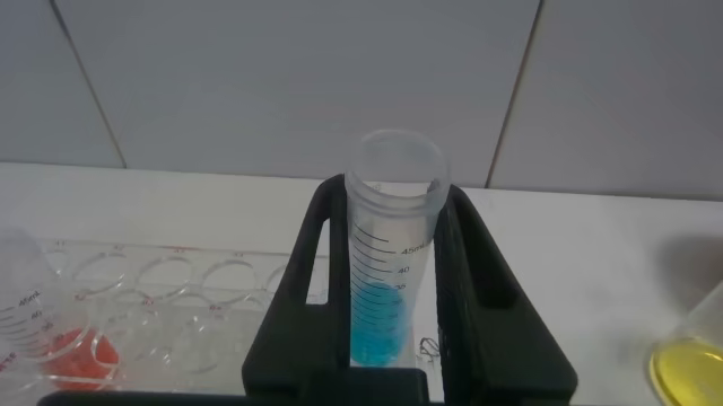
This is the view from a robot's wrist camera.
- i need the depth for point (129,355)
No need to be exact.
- 21 cm.
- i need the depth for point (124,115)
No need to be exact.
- 37 cm.
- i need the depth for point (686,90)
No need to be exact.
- 32 cm.
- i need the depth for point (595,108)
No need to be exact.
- 33 cm.
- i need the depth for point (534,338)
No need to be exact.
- 7 cm.
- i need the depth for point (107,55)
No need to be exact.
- 33 cm.
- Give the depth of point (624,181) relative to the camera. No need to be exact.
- 38 cm or so.
